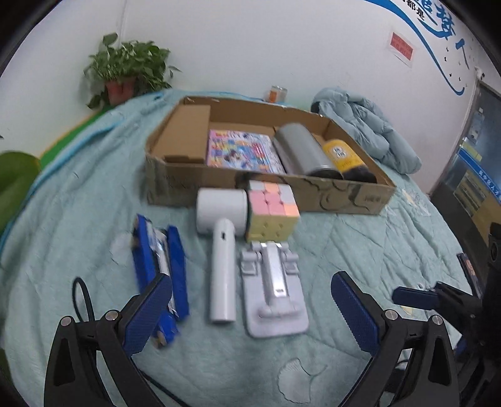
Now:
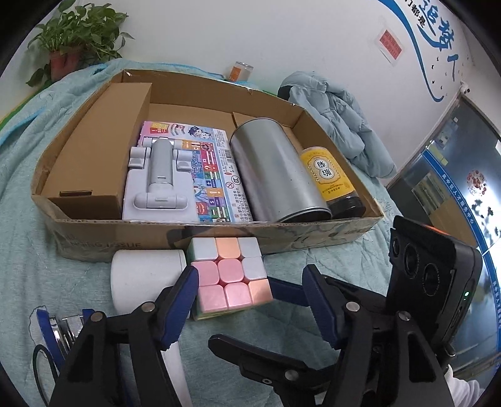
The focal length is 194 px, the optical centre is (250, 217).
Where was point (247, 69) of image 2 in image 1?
[282, 92]
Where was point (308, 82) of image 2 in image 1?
[332, 96]
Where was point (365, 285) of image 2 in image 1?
[390, 246]
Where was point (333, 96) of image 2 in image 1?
[355, 105]
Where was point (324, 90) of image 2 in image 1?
[345, 100]
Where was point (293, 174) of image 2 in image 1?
[313, 152]
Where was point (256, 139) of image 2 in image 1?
[288, 136]
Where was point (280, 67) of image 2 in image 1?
[310, 86]
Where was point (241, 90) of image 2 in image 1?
[277, 108]
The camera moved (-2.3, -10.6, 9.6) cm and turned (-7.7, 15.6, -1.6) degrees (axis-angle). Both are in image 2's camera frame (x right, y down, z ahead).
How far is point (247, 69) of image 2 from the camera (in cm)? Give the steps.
Match in image 1: (282, 92)
Lens distortion: too large to triangulate
Estimated depth ~ 72.6 cm
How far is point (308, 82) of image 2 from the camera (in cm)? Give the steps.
Match in image 1: (332, 96)
Lens distortion: too large to triangulate
Estimated depth ~ 54.2 cm
